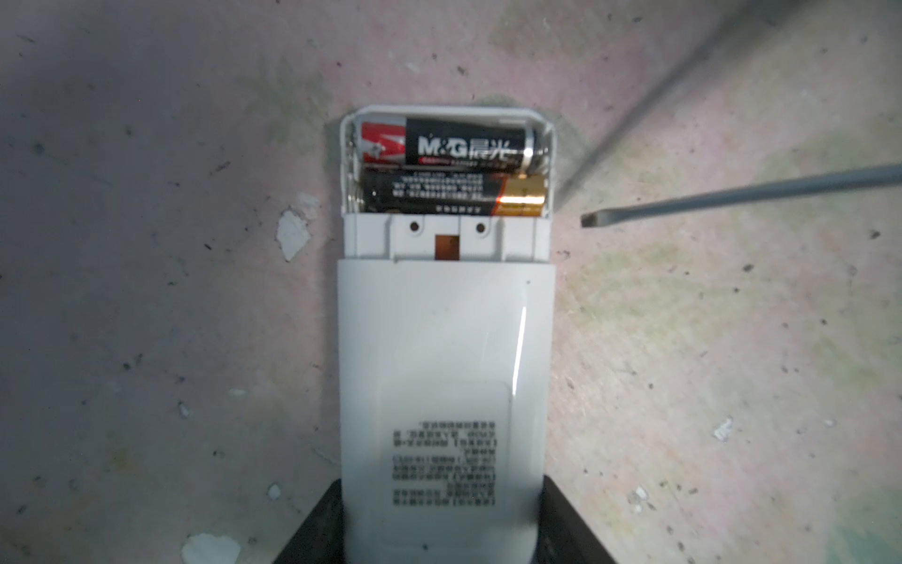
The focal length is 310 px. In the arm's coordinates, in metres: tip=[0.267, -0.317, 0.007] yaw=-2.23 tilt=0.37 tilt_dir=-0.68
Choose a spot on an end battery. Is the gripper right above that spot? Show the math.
End battery: pixel (430, 196)
Spot straight below the gripper: (436, 491)
Gap right in the image: about -0.001 m
Gap up in the image: about 0.078 m
Image right, in the arm's axes = (cos(yaw), sin(yaw)) = (cos(-2.23), sin(-2.23)) = (-0.612, -0.790)
Image up, in the arm's axes = (-sin(yaw), cos(yaw)) = (0.790, -0.612)
Move = gap right * image right + gap up * image up = -0.001 * (-0.612, -0.790) + 0.078 * (0.790, -0.612) = (0.062, -0.047) m
Goal = tip + move = (0.267, -0.317) + (0.062, -0.047) = (0.329, -0.364) m
Length of the move = sqrt(0.062^2 + (-0.047)^2) = 0.078 m
Lined up (within 0.02 m)? 0.078 >= 0.02, so no
